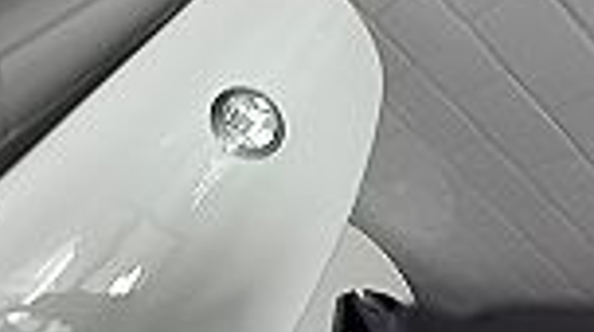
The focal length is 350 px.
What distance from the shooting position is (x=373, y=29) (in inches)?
17.70

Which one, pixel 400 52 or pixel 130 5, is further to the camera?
pixel 400 52

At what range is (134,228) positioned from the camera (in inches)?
8.00

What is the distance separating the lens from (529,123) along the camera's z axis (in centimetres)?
44.2

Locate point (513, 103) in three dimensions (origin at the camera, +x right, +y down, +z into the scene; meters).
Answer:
(0.269, -0.078, 0.434)

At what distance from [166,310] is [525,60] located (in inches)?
17.13

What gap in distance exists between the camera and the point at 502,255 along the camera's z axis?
2.118 ft

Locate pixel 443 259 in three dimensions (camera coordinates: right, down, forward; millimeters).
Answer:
(308, 198, 734)

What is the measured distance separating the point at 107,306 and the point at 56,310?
0.075ft

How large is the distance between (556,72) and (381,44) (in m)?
0.200

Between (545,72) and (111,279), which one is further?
(545,72)

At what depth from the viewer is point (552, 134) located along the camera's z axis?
0.440 m

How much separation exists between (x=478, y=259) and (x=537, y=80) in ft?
1.340

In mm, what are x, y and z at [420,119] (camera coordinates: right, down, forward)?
(180, -68, 512)

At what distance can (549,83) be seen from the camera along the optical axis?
15.76 inches

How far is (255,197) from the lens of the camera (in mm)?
242

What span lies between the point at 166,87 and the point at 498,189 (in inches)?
20.00

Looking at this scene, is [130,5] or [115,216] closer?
[115,216]

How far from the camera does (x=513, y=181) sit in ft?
1.694

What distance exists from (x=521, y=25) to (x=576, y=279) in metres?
0.487

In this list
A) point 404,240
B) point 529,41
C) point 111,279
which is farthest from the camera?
point 404,240

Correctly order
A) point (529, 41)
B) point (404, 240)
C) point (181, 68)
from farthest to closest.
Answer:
point (404, 240) → point (529, 41) → point (181, 68)

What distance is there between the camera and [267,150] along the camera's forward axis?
0.849 feet
